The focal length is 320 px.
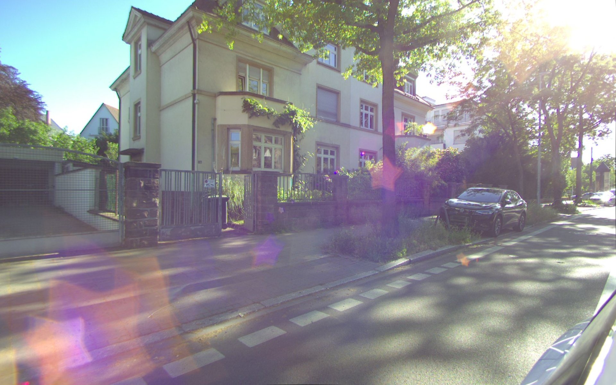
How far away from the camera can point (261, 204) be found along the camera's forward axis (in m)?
9.28

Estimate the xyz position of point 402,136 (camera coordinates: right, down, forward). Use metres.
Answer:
(7.13, -3.64, 23.07)

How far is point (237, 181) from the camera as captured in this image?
1315 cm

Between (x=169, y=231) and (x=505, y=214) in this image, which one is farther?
(x=505, y=214)

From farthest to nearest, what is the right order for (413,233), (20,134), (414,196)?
1. (20,134)
2. (414,196)
3. (413,233)

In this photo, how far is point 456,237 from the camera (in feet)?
29.8

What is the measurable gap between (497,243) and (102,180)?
11979mm

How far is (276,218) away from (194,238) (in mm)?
2456

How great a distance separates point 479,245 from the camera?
889 centimetres

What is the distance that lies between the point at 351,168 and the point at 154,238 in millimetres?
14486

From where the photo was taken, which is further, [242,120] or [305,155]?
[305,155]

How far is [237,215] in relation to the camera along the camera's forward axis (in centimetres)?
1192

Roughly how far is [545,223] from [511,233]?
15.3 feet

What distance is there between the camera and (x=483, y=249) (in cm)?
822

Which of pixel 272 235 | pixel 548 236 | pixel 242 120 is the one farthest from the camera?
pixel 242 120

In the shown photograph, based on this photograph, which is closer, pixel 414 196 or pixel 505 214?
pixel 505 214

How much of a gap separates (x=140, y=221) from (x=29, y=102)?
4433cm

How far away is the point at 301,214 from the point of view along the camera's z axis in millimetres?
10242

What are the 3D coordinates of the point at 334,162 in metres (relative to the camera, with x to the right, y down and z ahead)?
(1.86, -1.54, 19.51)

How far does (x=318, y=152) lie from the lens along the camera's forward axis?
18.2 m

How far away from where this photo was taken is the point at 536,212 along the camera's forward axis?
15.3 metres

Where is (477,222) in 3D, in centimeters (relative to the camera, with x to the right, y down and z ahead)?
(486, 91, 891)

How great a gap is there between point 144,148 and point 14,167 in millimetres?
8628
